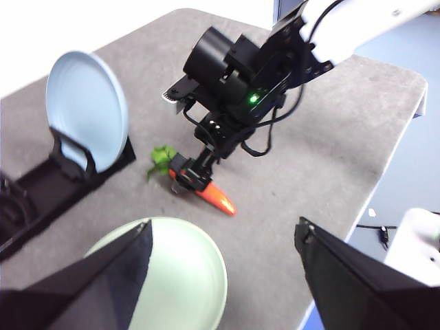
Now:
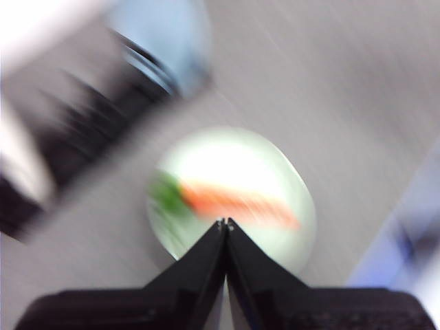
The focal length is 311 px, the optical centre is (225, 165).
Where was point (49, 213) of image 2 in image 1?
out of view
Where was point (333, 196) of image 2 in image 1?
[244, 252]
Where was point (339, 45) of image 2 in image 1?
hidden
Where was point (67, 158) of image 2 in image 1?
out of view
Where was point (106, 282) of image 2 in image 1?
out of view
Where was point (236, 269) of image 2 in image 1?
on the gripper
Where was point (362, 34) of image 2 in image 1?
hidden
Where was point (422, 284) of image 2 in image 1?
out of view
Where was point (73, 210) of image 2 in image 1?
out of view
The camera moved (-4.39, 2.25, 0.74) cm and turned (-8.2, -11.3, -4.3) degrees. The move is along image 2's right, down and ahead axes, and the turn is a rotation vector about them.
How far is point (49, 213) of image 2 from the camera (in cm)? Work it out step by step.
In image 1: out of view, so can't triangulate
Depth by eye ≈ 49.0 cm
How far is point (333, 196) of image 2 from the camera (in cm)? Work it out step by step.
In image 1: (244, 252)
Lens distortion: small
Without the rotation = (244, 252) rotated by (8.2, 11.3, 4.3) degrees = (301, 211)
Disparity in x = 301 − 333 = -32 px
Pixels from centre = 301 − 225 = 76 px
Depth = (focal length × move right − pixels from centre × move ahead) / disparity = (311 × (-4.39) − 76 × 0.74) / (-32) = (-1365.29 − 56.24) / (-32) = -1421.53 / (-32) = 44.4 cm
